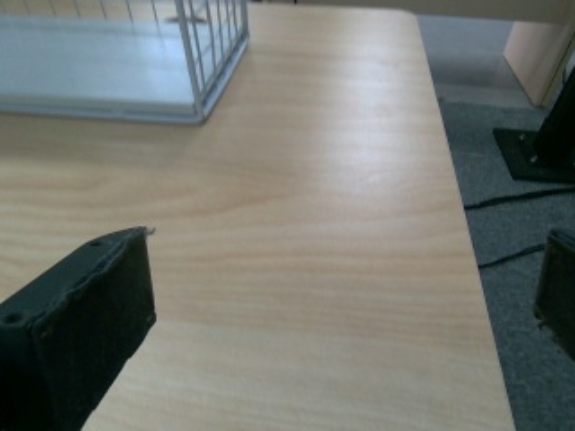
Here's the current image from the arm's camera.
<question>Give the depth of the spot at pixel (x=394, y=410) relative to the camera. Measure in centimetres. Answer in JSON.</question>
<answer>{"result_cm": 13.4}</answer>
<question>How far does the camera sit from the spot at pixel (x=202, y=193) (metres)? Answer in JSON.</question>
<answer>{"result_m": 0.222}</answer>
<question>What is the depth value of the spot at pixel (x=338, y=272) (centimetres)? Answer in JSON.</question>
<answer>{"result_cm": 17.9}</answer>
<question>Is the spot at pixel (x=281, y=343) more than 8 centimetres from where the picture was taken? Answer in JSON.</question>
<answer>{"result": true}</answer>
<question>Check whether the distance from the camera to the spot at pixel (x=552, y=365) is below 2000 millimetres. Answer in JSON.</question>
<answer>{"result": true}</answer>
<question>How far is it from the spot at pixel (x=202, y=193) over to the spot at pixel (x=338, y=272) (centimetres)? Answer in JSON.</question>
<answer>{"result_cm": 9.2}</answer>
